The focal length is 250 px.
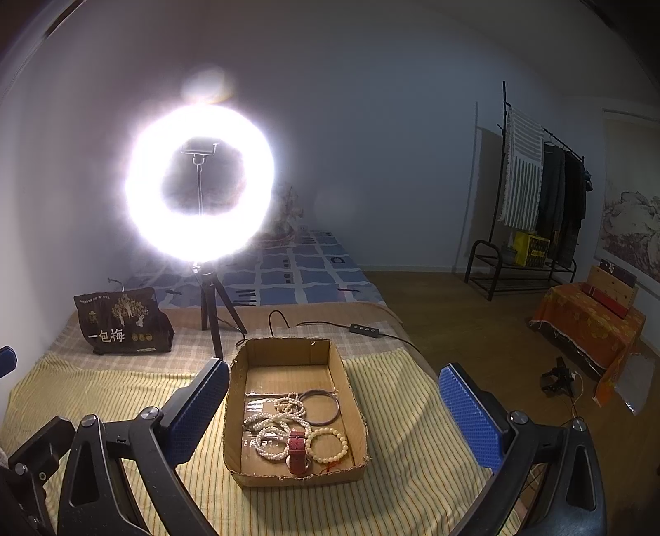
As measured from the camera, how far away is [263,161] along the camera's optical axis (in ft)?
1.265

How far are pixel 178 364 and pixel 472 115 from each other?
2446 millimetres

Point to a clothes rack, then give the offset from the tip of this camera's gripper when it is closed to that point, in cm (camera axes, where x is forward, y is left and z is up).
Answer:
(502,165), offset (123.6, -121.2, 90.6)

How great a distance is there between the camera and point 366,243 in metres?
1.890

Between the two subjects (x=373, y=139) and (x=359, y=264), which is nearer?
(x=373, y=139)

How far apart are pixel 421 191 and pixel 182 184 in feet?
5.844

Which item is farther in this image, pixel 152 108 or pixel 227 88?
pixel 227 88

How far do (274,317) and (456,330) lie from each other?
3.346 ft

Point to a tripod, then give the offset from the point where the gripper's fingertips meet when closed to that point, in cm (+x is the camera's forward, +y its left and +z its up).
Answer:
(200, 194), offset (26.2, 23.8, 20.2)

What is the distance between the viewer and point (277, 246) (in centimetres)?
126.9

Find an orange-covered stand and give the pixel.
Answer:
[586, 326]

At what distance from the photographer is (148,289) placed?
412 millimetres

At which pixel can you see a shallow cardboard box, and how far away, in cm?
[289,359], 46.7 cm

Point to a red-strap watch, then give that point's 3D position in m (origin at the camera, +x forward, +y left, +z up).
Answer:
(297,450), at (0.253, 0.041, -0.192)

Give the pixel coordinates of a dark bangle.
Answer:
(320, 407)

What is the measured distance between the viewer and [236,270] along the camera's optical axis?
37.85 inches

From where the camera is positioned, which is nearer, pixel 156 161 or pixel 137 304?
pixel 156 161

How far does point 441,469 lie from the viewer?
0.899ft

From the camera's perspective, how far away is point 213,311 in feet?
1.556

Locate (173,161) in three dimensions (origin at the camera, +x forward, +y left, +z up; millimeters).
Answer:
(350, 286, 225)

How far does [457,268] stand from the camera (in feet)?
6.907

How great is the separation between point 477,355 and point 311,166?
151.8 cm

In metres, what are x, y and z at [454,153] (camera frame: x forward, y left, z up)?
(1.665, -0.976, 1.070)
